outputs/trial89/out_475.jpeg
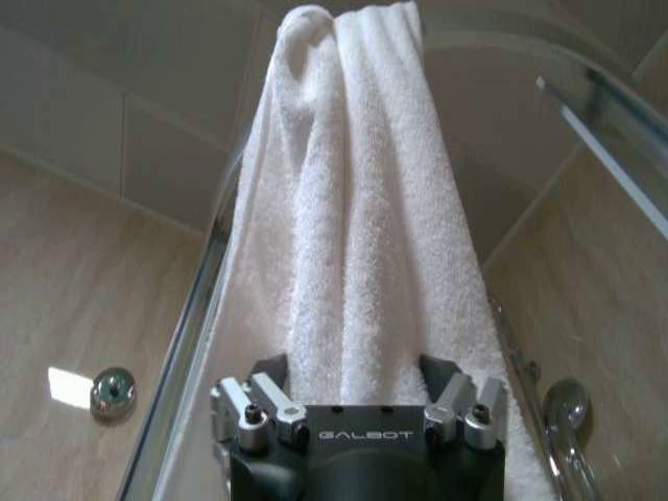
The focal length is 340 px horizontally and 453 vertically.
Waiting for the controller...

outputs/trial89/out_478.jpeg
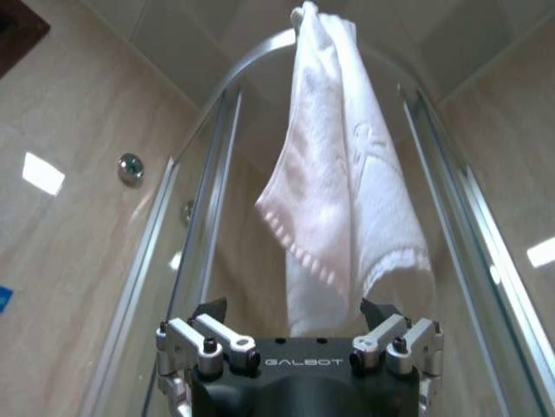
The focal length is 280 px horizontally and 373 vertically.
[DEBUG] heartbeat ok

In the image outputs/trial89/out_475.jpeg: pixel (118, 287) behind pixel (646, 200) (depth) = 599 millimeters
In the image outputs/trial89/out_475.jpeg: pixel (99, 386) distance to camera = 777 millimeters
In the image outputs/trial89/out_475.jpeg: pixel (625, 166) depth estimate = 377 millimeters
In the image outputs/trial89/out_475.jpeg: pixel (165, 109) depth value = 929 millimeters
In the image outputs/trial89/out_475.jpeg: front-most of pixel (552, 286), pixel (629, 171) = pixel (629, 171)
